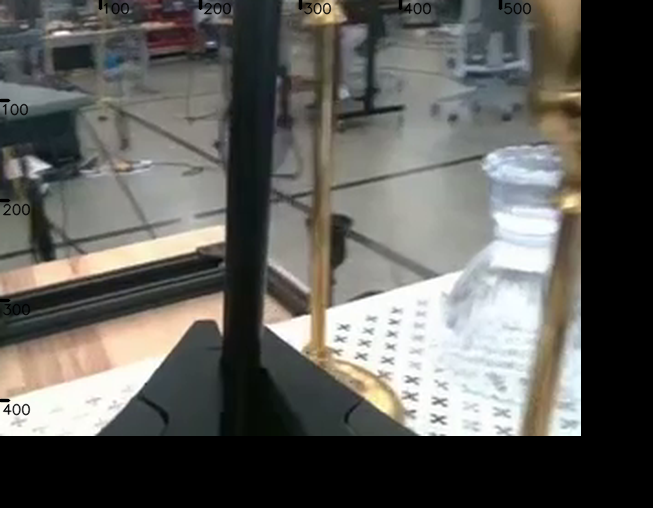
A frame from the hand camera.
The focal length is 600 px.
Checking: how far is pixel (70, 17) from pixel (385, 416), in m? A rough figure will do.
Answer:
Just about 5.0 m.
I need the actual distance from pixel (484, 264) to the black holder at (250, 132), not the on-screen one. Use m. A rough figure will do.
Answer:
Just about 0.2 m.
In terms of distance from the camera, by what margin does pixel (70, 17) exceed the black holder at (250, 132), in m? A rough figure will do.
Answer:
My estimate is 4.4 m.
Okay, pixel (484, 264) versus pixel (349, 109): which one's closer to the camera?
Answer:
Pixel (484, 264) is closer.
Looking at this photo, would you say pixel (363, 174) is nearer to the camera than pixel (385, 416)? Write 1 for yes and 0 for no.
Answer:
0
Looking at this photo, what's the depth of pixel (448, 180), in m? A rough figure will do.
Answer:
3.7 m.
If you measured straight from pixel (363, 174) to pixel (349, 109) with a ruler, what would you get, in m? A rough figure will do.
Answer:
They're about 1.5 m apart.
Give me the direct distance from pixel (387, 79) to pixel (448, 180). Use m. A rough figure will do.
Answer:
roughly 2.2 m
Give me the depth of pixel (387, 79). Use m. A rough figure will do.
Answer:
Roughly 5.6 m from the viewpoint.
